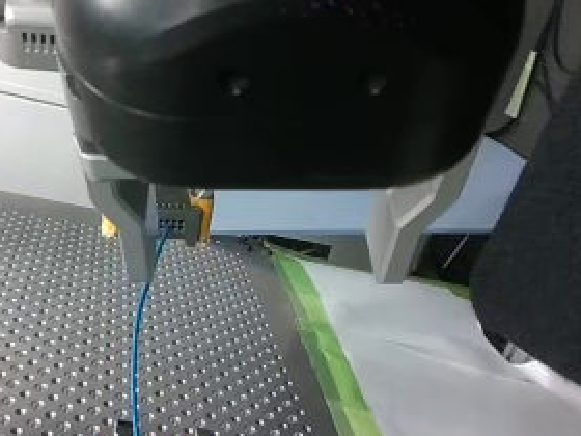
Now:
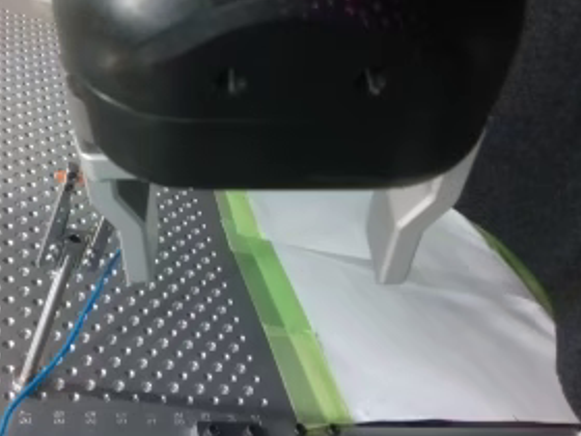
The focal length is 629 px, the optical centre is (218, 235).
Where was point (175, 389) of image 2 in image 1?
out of view
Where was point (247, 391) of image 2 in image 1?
out of view
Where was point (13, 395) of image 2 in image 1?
out of view
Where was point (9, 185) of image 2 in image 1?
[79, 425]
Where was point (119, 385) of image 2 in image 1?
out of view
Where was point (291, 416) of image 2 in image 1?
out of view
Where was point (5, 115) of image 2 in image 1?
[84, 337]
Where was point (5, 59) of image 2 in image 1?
[91, 275]
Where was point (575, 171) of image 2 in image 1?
out of view
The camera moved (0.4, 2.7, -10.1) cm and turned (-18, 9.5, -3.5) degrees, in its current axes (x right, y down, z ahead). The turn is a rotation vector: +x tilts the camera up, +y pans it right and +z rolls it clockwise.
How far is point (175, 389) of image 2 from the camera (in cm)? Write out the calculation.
In image 1: out of view, so can't triangulate
Depth by eye ≈ 44.2 cm
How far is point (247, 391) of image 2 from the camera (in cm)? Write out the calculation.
In image 1: out of view, so can't triangulate
Depth by eye ≈ 46.7 cm
